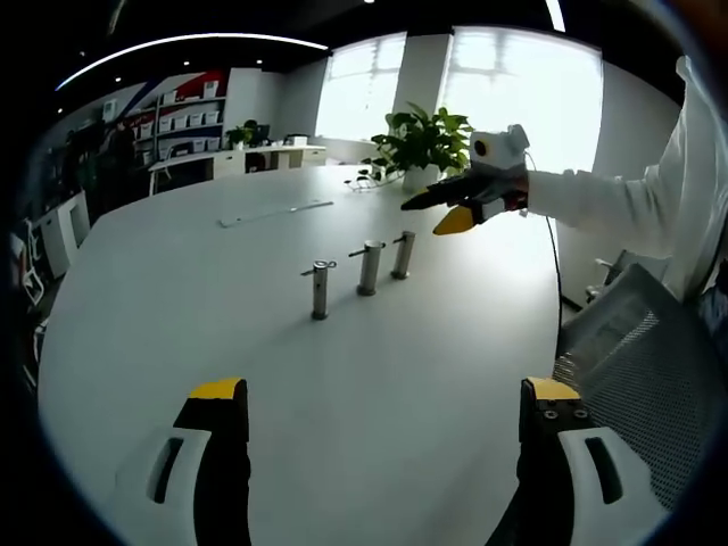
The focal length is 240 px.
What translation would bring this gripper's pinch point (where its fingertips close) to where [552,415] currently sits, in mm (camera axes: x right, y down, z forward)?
(66, -4, -50)

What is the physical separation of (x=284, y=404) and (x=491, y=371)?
198 millimetres

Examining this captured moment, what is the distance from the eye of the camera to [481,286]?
1.177ft

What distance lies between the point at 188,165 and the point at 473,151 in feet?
13.516

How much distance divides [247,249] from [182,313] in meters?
0.163

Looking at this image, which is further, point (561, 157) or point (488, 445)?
point (561, 157)

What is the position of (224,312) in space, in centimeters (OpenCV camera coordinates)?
(-17.0, 3.8, 22.5)

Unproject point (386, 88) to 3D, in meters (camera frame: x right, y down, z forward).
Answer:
(0.098, -2.595, 2.552)

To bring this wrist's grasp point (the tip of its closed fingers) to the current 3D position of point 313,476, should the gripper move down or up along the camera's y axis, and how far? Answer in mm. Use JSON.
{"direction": "down", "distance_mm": 73}

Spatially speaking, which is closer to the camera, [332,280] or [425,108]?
[332,280]

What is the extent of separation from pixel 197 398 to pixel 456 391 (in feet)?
0.651

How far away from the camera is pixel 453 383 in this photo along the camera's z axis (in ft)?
0.658

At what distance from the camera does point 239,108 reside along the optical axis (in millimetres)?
3434

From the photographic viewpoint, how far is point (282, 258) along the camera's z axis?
335 millimetres

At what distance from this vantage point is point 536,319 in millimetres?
304

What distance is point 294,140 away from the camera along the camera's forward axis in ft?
10.383

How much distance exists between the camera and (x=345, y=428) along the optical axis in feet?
0.503

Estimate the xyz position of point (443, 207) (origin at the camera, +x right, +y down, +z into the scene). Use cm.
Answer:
(21.2, -23.3, 75.6)

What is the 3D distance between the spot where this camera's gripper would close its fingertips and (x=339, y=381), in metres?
0.086

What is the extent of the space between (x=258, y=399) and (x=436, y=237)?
1.466 ft

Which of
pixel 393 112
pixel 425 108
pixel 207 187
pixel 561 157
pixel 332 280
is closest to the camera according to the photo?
pixel 332 280

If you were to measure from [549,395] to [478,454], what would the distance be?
10.4cm

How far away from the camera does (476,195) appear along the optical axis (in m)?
0.303

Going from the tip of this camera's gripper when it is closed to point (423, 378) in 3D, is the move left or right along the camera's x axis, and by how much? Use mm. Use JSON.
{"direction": "right", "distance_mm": 37}

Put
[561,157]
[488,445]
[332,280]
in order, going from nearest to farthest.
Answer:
[488,445], [332,280], [561,157]

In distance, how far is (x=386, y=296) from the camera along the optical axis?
30.0cm

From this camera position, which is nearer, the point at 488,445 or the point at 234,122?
the point at 488,445
